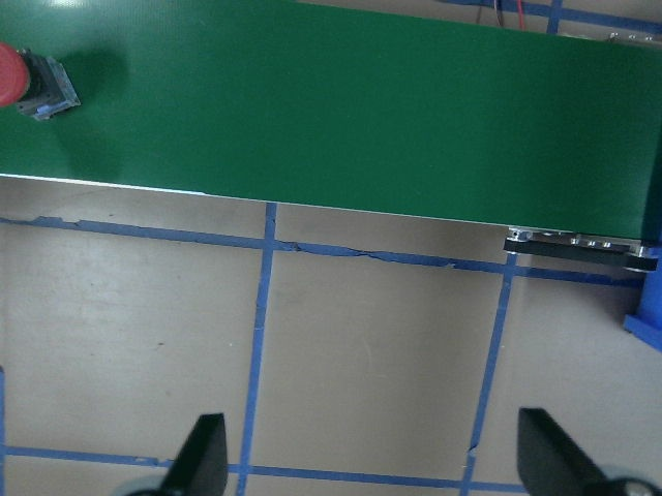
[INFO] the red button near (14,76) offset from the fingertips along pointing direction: 15.7 cm
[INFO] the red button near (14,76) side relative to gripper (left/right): Left
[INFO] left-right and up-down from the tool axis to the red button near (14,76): 21.2 cm left, 14.9 cm up
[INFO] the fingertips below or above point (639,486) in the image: Above
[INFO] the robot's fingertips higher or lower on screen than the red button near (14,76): Lower
